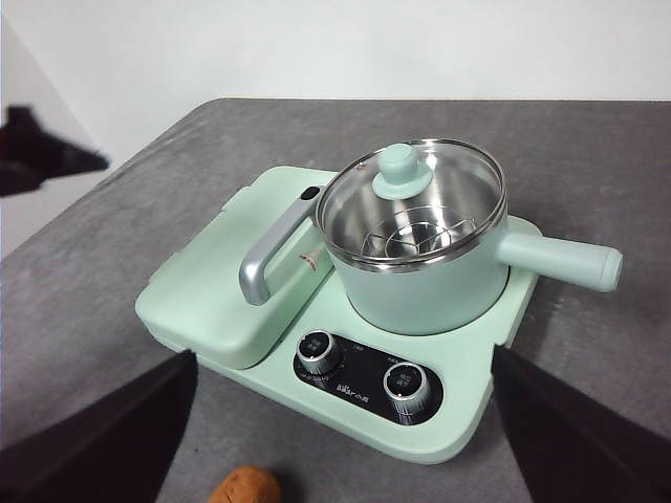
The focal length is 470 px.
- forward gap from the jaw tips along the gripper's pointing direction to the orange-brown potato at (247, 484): 16.6 centimetres.
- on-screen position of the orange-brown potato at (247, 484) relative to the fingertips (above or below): Below.
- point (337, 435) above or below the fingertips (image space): Below.
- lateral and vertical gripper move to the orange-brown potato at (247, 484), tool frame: Left: 7.3 centimetres, down: 22.3 centimetres.
